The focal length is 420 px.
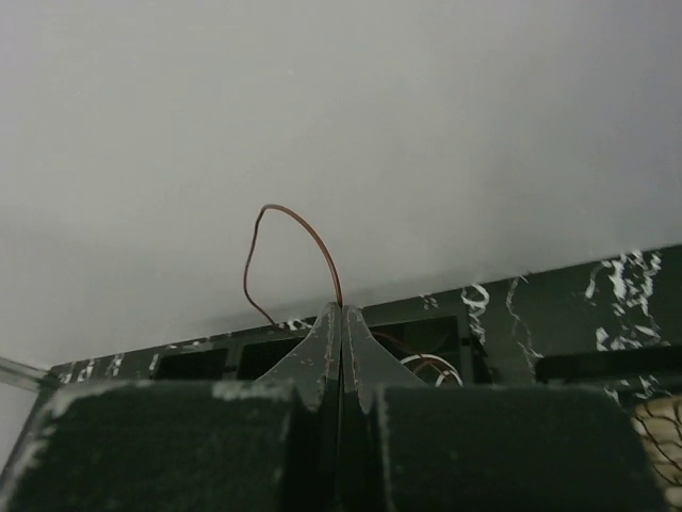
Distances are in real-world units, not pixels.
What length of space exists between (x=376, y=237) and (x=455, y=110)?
0.143 metres

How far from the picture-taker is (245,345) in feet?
1.417

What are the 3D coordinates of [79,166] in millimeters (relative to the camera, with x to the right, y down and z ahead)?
(-208, -73, 323)

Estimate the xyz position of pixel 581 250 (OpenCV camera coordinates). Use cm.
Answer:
(22.1, -1.0, 38.7)

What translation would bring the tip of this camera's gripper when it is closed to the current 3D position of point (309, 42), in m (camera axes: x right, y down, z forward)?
(-0.019, -0.144, 0.088)

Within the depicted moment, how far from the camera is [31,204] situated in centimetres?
36.1

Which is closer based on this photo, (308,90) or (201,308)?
(308,90)

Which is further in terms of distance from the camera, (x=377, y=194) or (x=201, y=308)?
(x=201, y=308)

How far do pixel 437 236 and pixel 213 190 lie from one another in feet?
0.650

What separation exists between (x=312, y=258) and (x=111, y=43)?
0.239 m

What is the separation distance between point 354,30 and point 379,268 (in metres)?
0.240

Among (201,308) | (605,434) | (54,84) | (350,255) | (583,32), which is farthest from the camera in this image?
(201,308)

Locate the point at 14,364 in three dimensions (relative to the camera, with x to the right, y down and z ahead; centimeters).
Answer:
(-56.5, 17.7, 70.4)

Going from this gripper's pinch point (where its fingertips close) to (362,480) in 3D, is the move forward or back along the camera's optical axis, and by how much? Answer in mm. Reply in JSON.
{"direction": "back", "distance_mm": 92}

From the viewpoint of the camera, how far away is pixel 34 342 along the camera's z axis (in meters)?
0.632

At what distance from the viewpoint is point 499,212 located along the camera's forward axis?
0.350 m

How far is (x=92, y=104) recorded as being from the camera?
0.276m

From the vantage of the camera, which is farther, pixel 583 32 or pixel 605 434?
pixel 583 32

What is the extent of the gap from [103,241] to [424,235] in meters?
0.308

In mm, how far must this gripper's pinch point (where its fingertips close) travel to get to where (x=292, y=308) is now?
363

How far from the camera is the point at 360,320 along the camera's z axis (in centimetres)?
12.6

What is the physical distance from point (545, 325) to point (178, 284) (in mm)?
383

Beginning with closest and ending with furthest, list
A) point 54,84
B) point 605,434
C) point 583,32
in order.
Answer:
point 605,434, point 583,32, point 54,84

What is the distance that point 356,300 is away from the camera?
1.577 ft

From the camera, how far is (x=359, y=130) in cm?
28.6

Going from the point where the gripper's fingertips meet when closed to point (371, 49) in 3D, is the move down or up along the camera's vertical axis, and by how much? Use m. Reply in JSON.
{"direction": "up", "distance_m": 0.141}

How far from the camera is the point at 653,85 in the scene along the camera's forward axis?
25.1 cm
